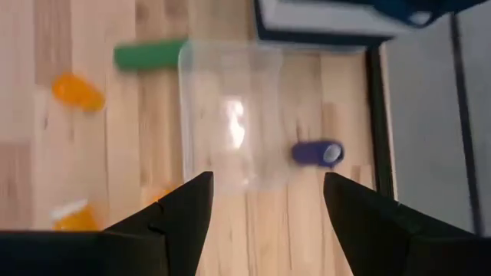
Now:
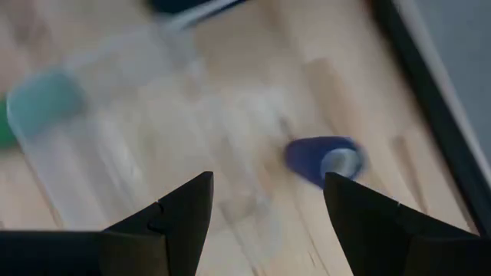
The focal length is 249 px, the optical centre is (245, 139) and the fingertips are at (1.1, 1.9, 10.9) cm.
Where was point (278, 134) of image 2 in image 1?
[293, 136]
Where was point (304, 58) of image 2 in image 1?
[323, 99]
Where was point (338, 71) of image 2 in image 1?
[338, 114]
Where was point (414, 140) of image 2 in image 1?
[365, 172]
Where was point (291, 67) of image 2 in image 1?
[315, 101]
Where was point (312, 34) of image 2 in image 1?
[332, 88]
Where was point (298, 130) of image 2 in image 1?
[305, 138]
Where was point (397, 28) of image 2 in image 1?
[376, 103]
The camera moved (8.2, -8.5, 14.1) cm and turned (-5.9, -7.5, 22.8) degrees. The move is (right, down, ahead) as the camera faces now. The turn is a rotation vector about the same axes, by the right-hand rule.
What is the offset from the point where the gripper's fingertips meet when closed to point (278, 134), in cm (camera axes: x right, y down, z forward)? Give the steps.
Match in image 1: (293, 136)
Lens distortion: small
Corrected for the turn = (293, 136) rotated by (5.9, 7.5, -22.8) degrees = (317, 84)
Shift in y = 84 − 134 = -50 px
Pixels from centre = 84 − 139 = -55 px
Depth = (focal length × move down − pixels from centre × move ahead) / shift = (249 × (-8.5) − (-55) × 14.1) / (-50) = (-2116.5 − (-775.5)) / (-50) = -1341 / (-50) = 26.8 cm
Right of the camera = (x − centre x) × depth / focal length = (278 − 245) × 26.8 / 249 = 3.6 cm
Down from the camera = (y − centre y) × depth / focal length = (134 − 139) × 26.8 / 249 = -0.5 cm
From the fingertips = (right, down, depth) − fingertips = (3.6, -0.5, 26.8) − (1.1, 1.9, 10.9) = (2.5, -2.4, 15.9) cm
Would the fingertips close on that exact spot? no
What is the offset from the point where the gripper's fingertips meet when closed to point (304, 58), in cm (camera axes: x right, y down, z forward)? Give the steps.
Match in image 1: (323, 99)
Lens distortion: small
Corrected for the turn = (323, 99) rotated by (5.9, 7.5, -22.8) degrees = (333, 34)
Shift in x = 333 − 304 = 29 px
Pixels from centre = 333 − 245 = 88 px
Depth = (focal length × move right − pixels from centre × move ahead) / shift = (249 × 8.2 − 88 × 14.1) / 29 = (2041.8 − 1240.8) / 29 = 801 / 29 = 27.6 cm
Right of the camera = (x − centre x) × depth / focal length = (304 − 245) × 27.6 / 249 = 6.5 cm
Down from the camera = (y − centre y) × depth / focal length = (58 − 139) × 27.6 / 249 = -9.0 cm
From the fingertips = (right, down, depth) − fingertips = (6.5, -9.0, 27.6) − (1.1, 1.9, 10.9) = (5.4, -10.9, 16.7) cm
Would the fingertips close on that exact spot? no
